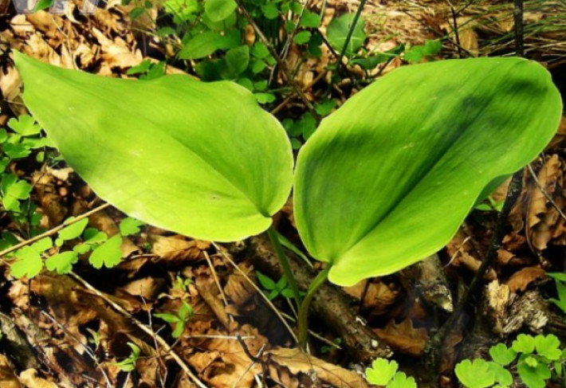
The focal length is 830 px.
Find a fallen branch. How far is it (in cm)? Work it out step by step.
Location: (477, 276)
Endpoints: (430, 367), (522, 170)
Size in the image = sqrt((522 - 430)^2 + (367 - 170)^2) = 217 px
Actual size: about 11.7 cm
Distance = focal length * actual size / size in the image = 830 * 11.7 / 217 = 44.8 cm
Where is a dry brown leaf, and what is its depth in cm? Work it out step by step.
Location: (177, 248)
Endpoints: (151, 245), (209, 247)
Size in the image = sqrt((209 - 151)^2 + (247 - 245)^2) = 58 px
Actual size: about 3.6 cm
Distance = focal length * actual size / size in the image = 830 * 3.6 / 58 = 51.5 cm
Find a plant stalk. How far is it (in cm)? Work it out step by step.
Location: (307, 305)
Endpoints: (299, 344), (328, 264)
Size in the image = sqrt((328 - 299)^2 + (344 - 264)^2) = 85 px
Actual size: about 4.6 cm
Distance = focal length * actual size / size in the image = 830 * 4.6 / 85 = 44.9 cm
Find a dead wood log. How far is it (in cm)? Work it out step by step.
Location: (324, 303)
Endpoints: (250, 239), (389, 355)
Size in the image = sqrt((389 - 250)^2 + (355 - 239)^2) = 181 px
Actual size: about 10.4 cm
Distance = focal length * actual size / size in the image = 830 * 10.4 / 181 = 47.7 cm
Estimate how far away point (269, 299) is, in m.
0.487
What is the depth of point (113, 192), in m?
0.384
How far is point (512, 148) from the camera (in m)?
0.372
